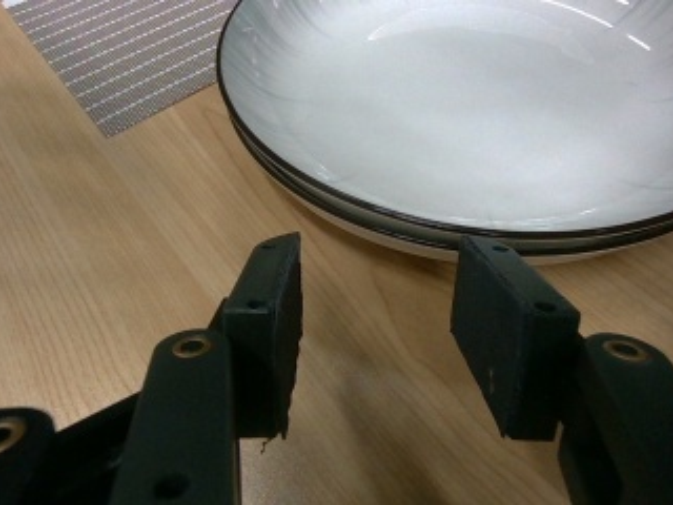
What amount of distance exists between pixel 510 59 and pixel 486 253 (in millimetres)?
140

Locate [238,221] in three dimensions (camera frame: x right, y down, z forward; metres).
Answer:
(-0.035, -0.011, 0.163)

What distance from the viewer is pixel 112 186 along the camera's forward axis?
178 millimetres

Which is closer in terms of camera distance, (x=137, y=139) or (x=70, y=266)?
(x=70, y=266)

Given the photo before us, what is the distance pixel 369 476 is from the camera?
114 mm

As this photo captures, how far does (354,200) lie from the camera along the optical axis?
0.369 feet

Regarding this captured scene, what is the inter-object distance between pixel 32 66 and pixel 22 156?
0.069 meters

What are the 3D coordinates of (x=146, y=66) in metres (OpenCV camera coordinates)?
(-0.093, -0.091, 0.221)

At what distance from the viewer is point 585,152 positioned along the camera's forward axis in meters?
0.155

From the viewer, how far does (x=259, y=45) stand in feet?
0.569

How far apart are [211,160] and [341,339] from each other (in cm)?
9.3

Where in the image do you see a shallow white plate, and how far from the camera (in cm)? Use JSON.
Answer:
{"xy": [507, 116], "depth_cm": 17.1}

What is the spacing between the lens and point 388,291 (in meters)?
0.144

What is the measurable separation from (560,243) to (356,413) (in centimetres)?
6.7

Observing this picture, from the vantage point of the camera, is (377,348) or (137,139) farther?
(137,139)

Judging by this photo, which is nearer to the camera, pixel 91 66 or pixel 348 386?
pixel 348 386

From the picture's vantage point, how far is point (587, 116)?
0.166 m

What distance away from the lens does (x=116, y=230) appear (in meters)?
0.165
